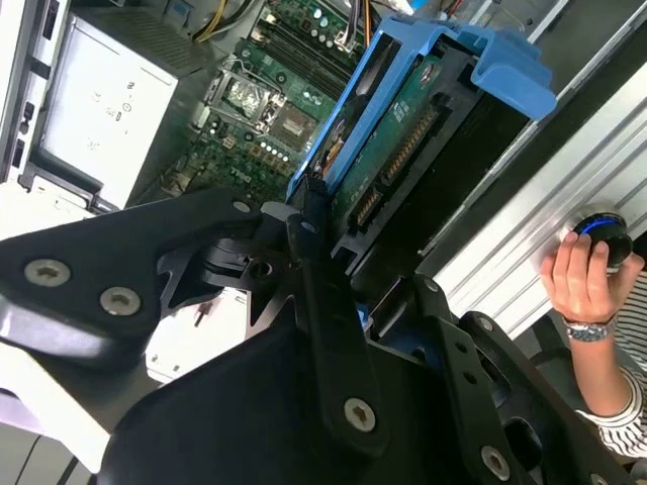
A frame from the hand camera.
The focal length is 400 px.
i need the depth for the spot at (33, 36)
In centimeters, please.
Around 27.1 centimeters

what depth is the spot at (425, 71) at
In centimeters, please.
Around 11.6 centimeters

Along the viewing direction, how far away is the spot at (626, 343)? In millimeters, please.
Around 794 millimeters

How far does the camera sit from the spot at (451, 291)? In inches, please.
Around 22.6 inches

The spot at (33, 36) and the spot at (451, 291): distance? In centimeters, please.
Around 53.3 centimeters

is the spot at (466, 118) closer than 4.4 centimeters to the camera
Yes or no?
No

